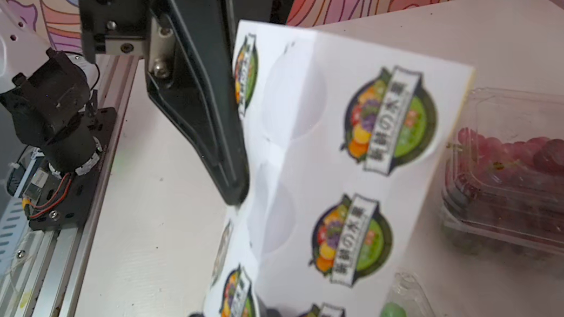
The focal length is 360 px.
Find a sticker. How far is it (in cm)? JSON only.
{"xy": [391, 112], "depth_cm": 7.8}
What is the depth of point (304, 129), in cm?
8.1
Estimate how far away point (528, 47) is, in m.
0.53
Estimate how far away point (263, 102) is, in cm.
9.9
